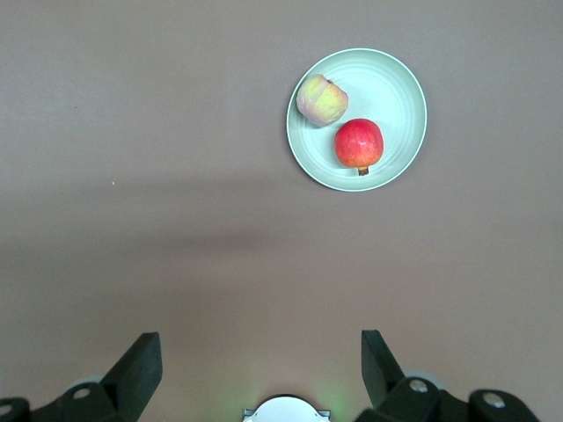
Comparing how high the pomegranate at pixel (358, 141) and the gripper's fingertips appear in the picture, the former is higher.
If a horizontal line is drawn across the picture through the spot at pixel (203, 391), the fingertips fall above it.
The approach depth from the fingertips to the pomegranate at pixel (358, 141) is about 36.1cm.
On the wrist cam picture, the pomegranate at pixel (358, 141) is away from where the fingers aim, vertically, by 12.5cm up.
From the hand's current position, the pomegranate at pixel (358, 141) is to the right.
